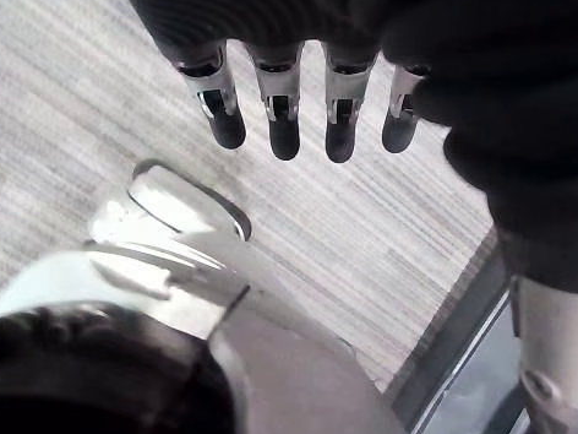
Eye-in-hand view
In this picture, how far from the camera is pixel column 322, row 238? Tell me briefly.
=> It's roughly 63.6 cm from the lens.
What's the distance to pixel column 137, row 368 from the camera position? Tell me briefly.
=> 13.6 cm or so.
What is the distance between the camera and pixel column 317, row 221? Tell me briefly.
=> It's about 63.5 cm away.
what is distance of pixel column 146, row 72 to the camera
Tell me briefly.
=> Around 60.1 cm.
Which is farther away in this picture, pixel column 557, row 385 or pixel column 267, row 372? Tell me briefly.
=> The more distant is pixel column 267, row 372.
